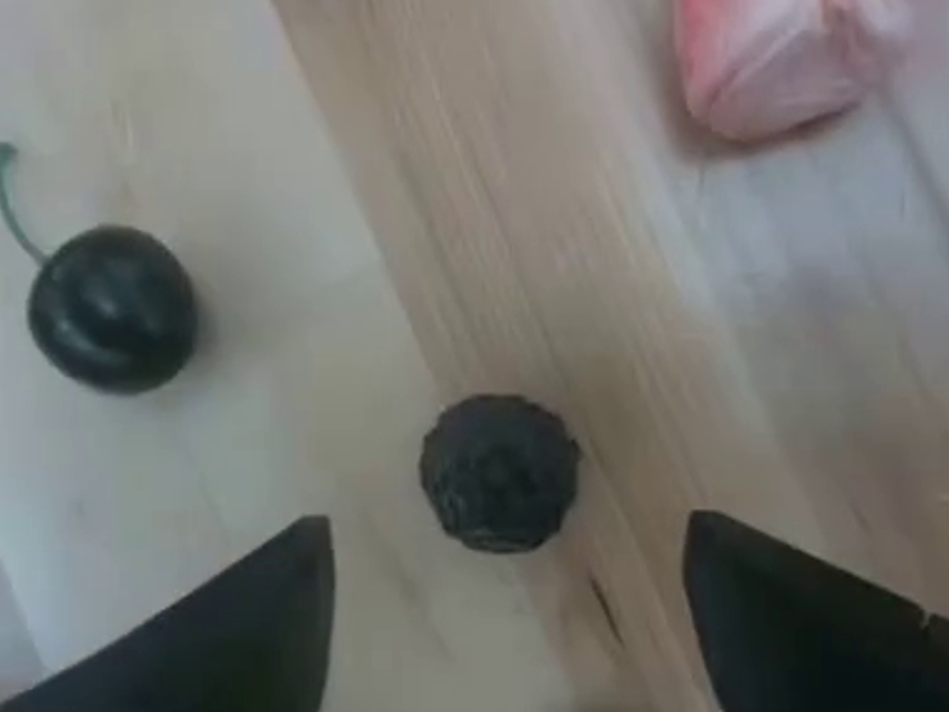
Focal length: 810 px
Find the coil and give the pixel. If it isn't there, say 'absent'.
absent
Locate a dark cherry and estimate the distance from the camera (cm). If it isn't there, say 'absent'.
x=111, y=306, 11.9 cm
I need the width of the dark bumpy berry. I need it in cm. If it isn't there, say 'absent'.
~2.3 cm.
